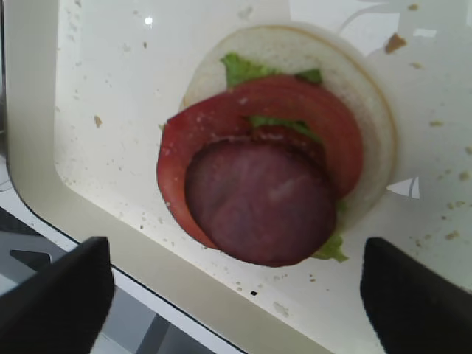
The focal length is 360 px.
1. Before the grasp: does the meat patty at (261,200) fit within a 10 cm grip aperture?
yes
